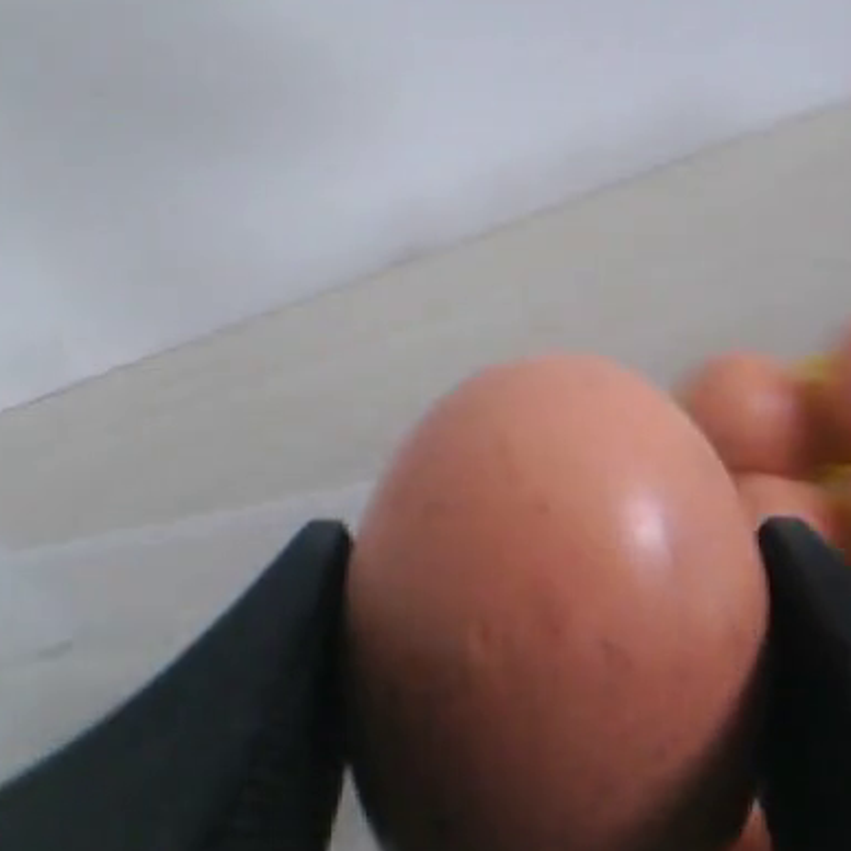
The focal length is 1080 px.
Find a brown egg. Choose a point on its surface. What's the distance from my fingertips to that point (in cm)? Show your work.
Where the fingertips would meet: pixel (556, 627), depth ≈ 12.0 cm
Brown egg: pixel (556, 606), depth ≈ 9.1 cm
Forward = object depth - fingertip depth = 9.1 - 12.0 = -2.9 cm
Right of the fingertips ≈ 0.0 cm
Down from the fingertips ≈ -1.0 cm
Straight-line distance = sqrt(forward^2 + right^2 + down^2) = sqrt((-2.9)^2 + 0.0^2 + (-1.0)^2) = 3.1 cm
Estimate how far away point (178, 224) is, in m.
0.565
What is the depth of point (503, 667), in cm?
9.1
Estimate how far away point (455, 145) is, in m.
0.535
